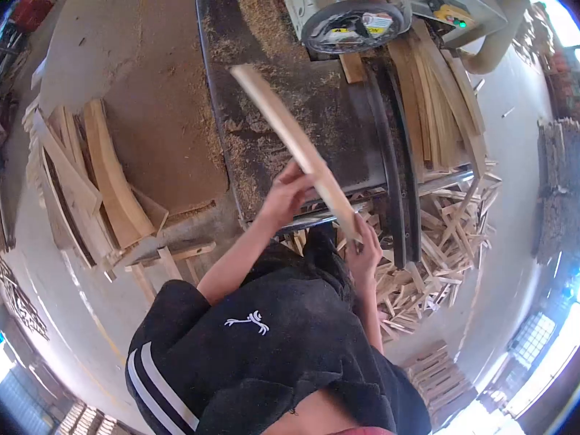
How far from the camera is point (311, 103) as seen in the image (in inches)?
19.56

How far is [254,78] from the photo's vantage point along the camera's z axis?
0.429m

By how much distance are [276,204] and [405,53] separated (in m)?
0.590

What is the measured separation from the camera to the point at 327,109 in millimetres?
503

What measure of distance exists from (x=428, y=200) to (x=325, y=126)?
0.739 meters

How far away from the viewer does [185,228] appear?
4.387 feet

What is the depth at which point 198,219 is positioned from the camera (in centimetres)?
133.6

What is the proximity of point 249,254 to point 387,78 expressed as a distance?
0.577 meters

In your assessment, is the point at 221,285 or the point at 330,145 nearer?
the point at 221,285

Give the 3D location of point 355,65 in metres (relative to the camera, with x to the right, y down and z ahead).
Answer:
(0.173, -0.392, 0.460)

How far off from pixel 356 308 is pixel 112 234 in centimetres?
64.4

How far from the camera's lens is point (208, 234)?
1.429m

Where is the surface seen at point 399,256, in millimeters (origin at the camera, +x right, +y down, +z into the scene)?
(316, 114, 585)

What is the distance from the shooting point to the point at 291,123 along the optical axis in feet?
1.462

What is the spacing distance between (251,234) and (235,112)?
11.42 inches

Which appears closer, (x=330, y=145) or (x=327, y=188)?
(x=327, y=188)

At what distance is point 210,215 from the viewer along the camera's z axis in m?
1.359

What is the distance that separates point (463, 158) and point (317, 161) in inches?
18.98

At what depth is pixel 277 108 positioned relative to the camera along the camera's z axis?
439 mm

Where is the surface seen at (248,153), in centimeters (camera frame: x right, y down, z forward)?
(-9.8, -15.1, 50.7)

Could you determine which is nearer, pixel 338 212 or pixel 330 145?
pixel 338 212
